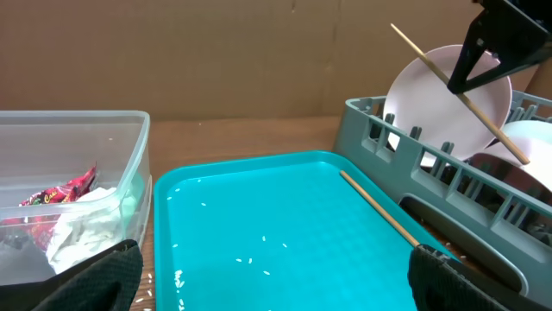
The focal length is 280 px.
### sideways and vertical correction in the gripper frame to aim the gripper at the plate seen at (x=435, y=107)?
right: 252 mm and down: 53 mm

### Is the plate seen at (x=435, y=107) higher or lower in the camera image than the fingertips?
higher

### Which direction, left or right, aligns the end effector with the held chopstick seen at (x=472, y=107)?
right

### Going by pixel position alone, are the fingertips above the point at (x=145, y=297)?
yep

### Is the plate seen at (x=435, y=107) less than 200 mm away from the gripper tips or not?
nope

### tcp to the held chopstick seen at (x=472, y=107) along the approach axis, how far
254 mm

